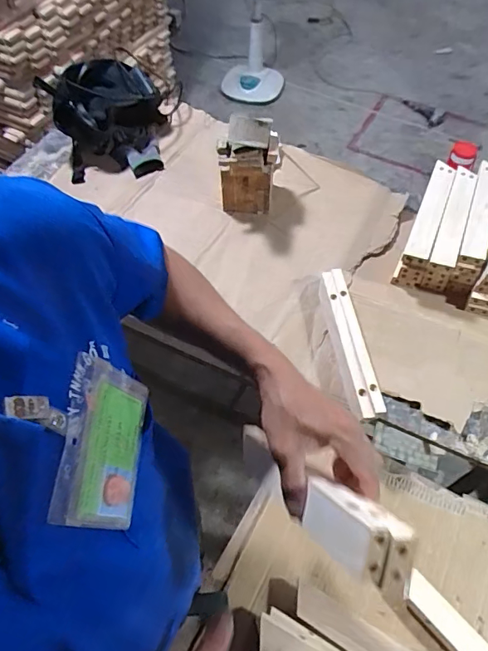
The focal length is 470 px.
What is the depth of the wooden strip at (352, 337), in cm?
83.3
